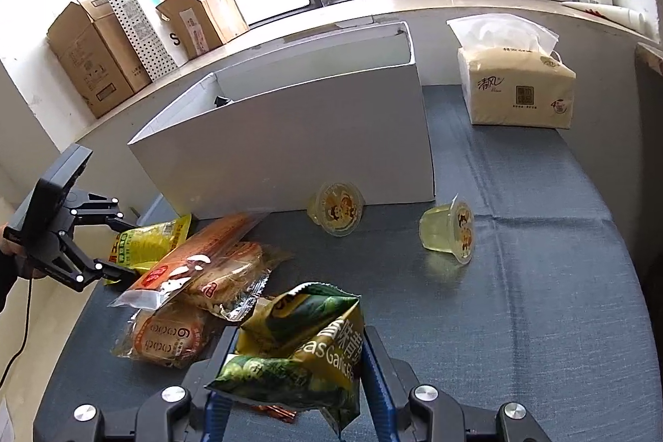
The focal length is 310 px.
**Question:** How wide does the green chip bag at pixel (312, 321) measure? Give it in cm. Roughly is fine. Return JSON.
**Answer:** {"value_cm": 4}

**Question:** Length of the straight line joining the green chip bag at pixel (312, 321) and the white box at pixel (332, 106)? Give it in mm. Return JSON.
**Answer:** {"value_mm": 163}

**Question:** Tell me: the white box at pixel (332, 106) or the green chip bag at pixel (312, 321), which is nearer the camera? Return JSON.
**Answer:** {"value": "green chip bag"}

